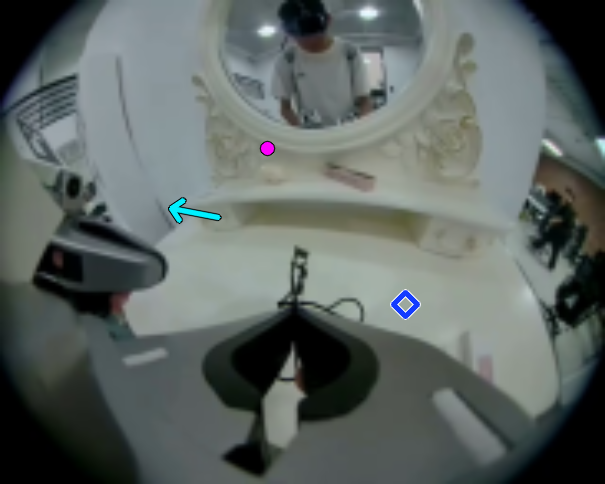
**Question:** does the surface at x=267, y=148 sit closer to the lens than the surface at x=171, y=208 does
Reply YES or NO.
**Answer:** YES.

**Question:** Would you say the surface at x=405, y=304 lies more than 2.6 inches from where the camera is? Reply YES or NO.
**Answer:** YES.

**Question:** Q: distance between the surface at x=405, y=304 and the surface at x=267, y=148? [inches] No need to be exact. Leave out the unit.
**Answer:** 15

